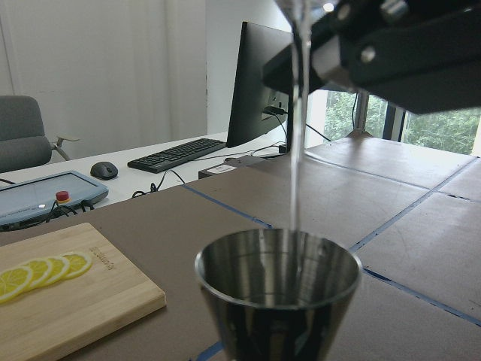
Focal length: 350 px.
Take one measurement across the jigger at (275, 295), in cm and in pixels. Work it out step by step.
Physical size ≈ 6.7 cm
Endpoints: (203, 295), (352, 295)
Size in the image = 352 − 203 = 149 px
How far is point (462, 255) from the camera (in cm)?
52.7
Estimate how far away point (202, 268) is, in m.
0.178
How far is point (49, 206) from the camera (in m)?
0.827
